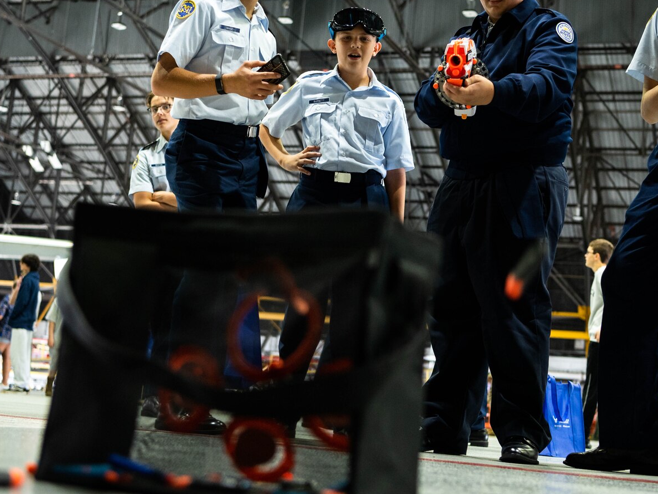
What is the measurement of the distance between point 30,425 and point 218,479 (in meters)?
1.73

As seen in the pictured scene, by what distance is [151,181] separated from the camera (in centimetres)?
552

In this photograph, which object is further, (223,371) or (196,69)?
(196,69)

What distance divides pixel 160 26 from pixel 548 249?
60.1 feet

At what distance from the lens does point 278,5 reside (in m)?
17.7

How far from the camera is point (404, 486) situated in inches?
48.2

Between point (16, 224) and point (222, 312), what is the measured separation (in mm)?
32469

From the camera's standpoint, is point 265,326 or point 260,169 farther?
point 265,326

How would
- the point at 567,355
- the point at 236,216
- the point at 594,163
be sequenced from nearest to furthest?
the point at 236,216 → the point at 594,163 → the point at 567,355

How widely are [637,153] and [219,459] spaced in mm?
20885

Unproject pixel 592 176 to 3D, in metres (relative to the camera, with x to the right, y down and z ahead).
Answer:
(6.66, -1.78, 22.22)

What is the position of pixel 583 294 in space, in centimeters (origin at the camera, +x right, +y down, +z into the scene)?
(770, 143, 2658)

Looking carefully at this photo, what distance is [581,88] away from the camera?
59.8ft

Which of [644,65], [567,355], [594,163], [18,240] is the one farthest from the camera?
[567,355]

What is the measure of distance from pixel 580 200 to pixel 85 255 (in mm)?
19900

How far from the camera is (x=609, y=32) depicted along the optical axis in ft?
53.8

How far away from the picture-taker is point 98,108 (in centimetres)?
2545

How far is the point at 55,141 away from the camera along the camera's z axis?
26.0 meters

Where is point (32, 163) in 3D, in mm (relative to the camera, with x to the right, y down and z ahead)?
(-8059, -2271, 24541)

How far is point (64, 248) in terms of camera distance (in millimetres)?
16097

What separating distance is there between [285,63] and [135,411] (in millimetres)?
1946

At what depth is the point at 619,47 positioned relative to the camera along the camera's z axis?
55.0 ft
